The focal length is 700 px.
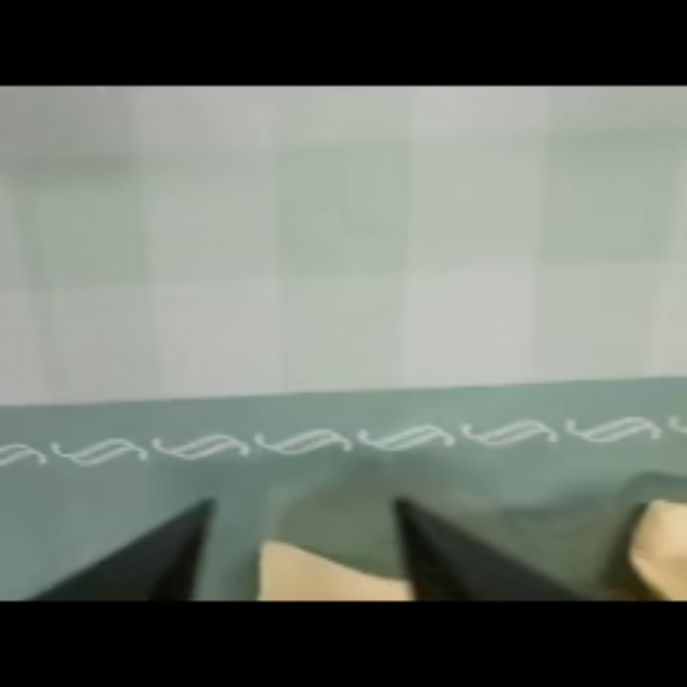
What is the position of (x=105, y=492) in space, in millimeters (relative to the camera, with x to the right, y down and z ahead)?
(-73, 42, 266)

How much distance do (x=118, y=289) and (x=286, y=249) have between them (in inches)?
2.31

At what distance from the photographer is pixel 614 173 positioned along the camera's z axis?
22.6cm

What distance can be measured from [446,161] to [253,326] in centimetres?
8.3

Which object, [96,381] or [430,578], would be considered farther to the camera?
[96,381]

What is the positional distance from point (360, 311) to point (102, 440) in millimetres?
105

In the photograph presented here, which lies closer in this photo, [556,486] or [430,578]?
[430,578]

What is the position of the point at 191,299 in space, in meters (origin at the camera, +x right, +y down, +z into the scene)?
(-0.036, -0.028, 0.239)

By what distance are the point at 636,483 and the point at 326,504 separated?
12.0 cm

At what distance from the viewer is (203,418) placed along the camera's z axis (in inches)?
10.10

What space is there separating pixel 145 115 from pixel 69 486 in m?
0.137

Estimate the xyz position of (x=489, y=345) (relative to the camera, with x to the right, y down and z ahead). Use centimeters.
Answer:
(6.8, -1.3, 25.0)

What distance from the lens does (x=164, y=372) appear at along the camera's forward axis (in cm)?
25.0

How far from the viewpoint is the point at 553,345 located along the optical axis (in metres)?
0.250

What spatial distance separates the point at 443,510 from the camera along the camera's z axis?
27.4 centimetres

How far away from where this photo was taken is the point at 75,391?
0.823 ft

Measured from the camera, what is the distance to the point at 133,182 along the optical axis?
223 mm

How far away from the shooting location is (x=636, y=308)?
0.806 ft

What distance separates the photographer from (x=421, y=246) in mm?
234

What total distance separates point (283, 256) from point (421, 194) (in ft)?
0.161
